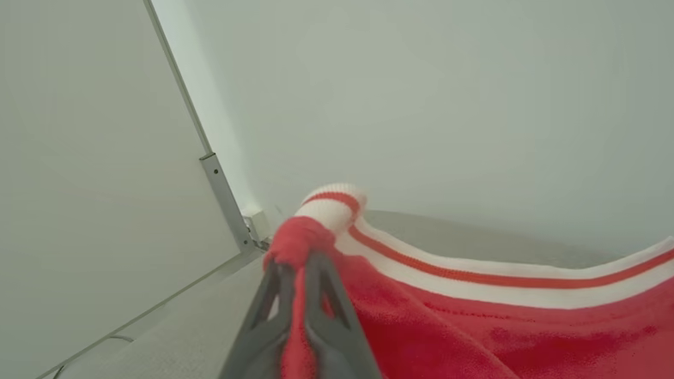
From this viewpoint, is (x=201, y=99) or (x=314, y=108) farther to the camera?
(x=201, y=99)

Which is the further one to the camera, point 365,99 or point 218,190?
point 218,190

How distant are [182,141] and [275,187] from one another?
0.833 ft

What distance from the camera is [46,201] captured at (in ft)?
2.831

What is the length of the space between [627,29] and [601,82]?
0.053 metres

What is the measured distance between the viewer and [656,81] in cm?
43.0

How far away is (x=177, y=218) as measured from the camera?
3.419 feet

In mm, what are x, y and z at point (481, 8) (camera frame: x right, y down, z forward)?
(169, -212, 534)

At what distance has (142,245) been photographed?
0.991m

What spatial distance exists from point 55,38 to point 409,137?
75.6 centimetres

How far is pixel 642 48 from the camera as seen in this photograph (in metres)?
0.430

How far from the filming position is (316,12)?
740 mm

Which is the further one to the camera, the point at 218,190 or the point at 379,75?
the point at 218,190

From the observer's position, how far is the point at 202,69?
3.436ft

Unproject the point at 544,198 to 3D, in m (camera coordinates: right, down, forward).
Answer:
(0.267, 0.012, 0.556)

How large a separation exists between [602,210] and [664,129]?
110 millimetres

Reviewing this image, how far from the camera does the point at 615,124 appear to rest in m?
0.469

